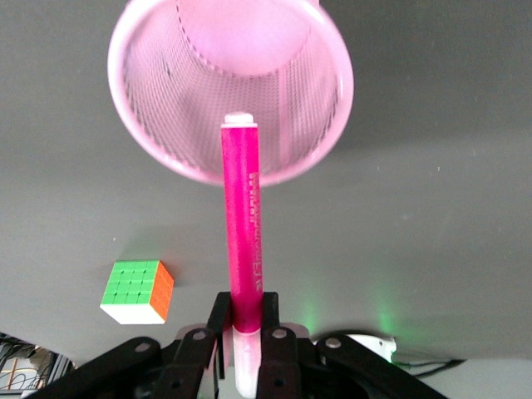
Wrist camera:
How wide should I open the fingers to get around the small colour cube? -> about 8.0 cm
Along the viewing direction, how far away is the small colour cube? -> about 37.9 cm
